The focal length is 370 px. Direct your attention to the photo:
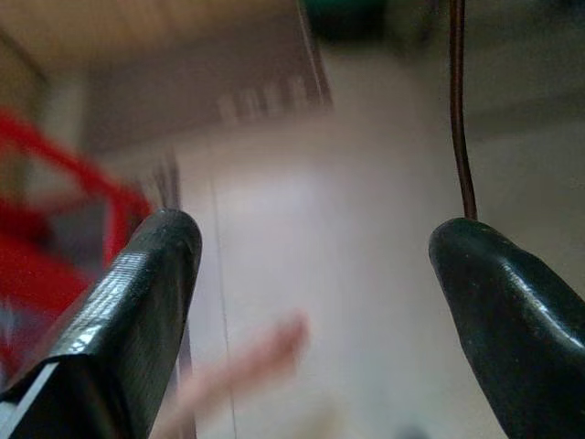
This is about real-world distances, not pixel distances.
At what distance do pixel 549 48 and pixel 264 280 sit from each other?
35.04 inches

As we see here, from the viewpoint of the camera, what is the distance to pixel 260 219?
878 mm

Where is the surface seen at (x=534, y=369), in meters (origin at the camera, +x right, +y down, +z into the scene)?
(0.040, 0.026, 0.062)

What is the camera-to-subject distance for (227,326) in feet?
2.60

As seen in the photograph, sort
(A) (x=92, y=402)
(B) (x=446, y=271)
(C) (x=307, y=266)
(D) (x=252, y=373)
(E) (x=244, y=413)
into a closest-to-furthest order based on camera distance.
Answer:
(A) (x=92, y=402)
(B) (x=446, y=271)
(D) (x=252, y=373)
(E) (x=244, y=413)
(C) (x=307, y=266)

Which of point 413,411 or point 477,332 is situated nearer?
point 477,332

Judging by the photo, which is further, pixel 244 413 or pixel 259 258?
pixel 259 258

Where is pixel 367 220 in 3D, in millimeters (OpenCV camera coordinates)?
(160, 6, 824)

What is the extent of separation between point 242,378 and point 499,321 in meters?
0.56

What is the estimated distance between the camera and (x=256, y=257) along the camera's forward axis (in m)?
0.84

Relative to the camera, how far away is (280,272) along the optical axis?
2.686ft

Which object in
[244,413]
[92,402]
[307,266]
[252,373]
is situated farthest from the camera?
[307,266]

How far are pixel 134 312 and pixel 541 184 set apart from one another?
37.09 inches

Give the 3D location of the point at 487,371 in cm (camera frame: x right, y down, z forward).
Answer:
(3.9, 3.2, 7.6)

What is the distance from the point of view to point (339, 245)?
815 millimetres

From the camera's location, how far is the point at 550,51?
2.956 ft

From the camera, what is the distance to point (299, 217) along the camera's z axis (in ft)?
2.82

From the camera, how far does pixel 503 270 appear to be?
72mm

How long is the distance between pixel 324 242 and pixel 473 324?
2.449 feet

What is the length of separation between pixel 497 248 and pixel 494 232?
0.033ft

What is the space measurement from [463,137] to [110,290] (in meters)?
0.72

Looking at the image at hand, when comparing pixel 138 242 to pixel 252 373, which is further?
pixel 252 373

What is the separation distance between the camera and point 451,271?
0.296ft
